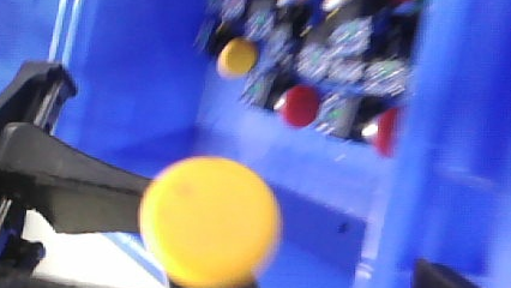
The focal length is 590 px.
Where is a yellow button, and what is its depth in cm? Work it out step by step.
Location: (210, 220)
Edges: (170, 166), (253, 279)
Size in the image = sqrt((253 - 170)**2 + (279 - 166)**2) = 140 px
Physical size ~ 3.6 cm
Depth = focal length * physical size / size in the image = 590 * 3.6 / 140 = 15.2 cm
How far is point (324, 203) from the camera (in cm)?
44.9
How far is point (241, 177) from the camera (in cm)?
15.3
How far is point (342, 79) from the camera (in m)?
0.421
